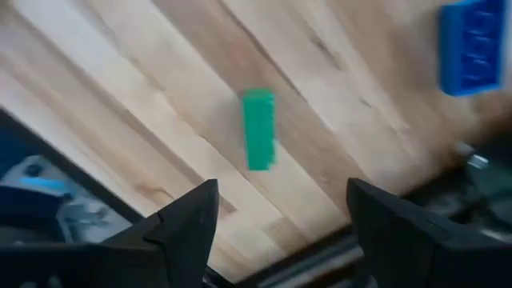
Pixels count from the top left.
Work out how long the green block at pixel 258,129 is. Roughly 7.2 cm.
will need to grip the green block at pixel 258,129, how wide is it 2.5 cm wide.
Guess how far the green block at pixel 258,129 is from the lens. Close to 21.0 cm.
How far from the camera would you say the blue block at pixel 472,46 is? I'd say 17.9 cm.
